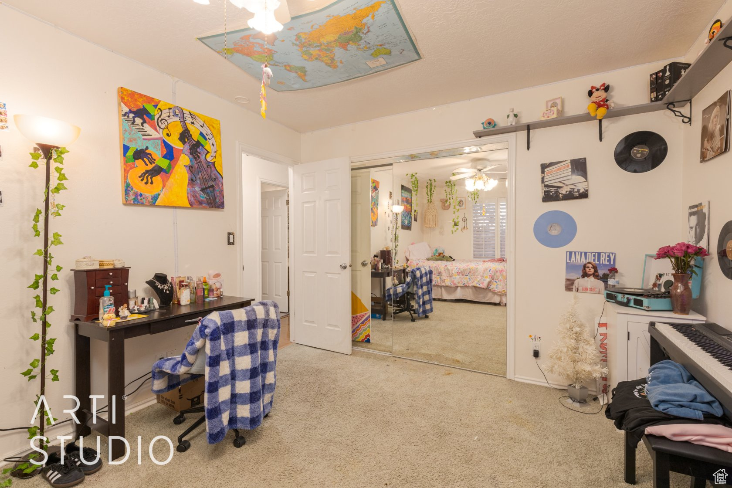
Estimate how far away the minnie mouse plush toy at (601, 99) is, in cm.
250.4
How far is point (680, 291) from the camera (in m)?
1.999
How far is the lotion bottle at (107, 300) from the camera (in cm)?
200.6
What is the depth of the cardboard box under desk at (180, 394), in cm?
233.2
